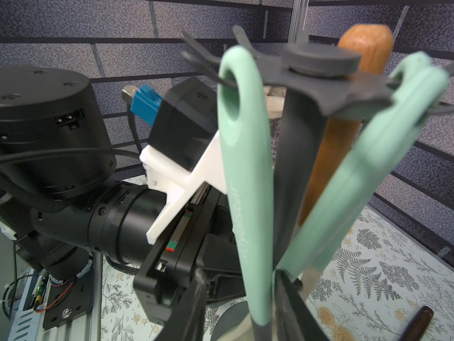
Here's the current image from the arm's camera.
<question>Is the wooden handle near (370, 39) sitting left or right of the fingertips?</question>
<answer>right</answer>
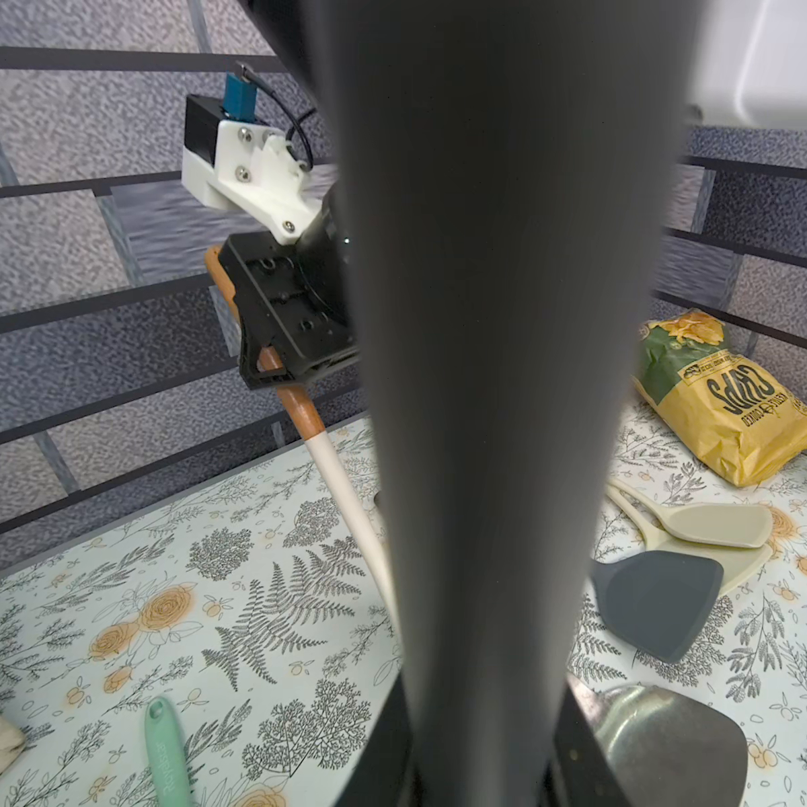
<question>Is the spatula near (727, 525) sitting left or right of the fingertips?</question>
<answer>right</answer>
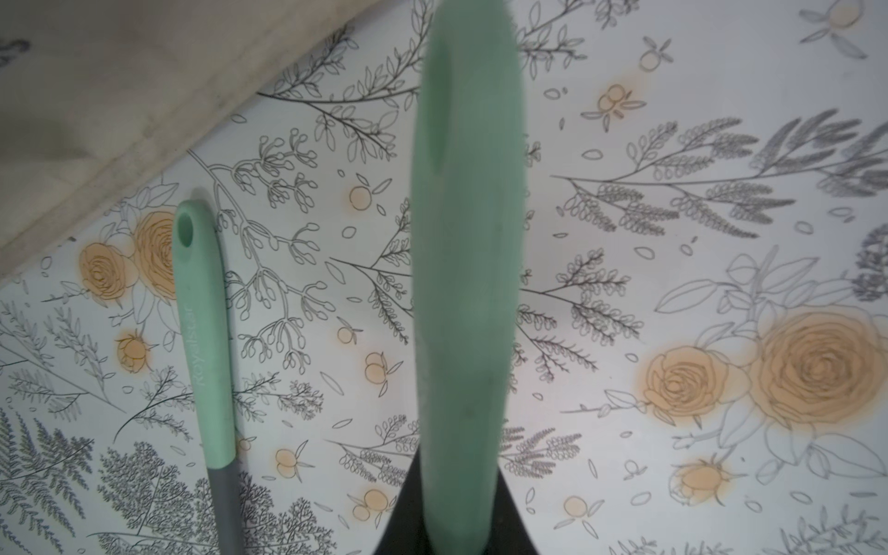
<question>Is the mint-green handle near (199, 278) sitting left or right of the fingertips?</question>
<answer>left</answer>
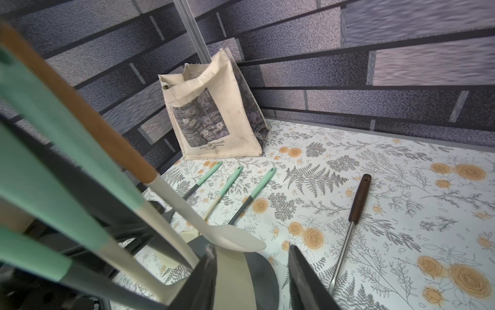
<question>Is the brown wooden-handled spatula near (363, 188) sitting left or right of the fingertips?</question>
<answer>right</answer>
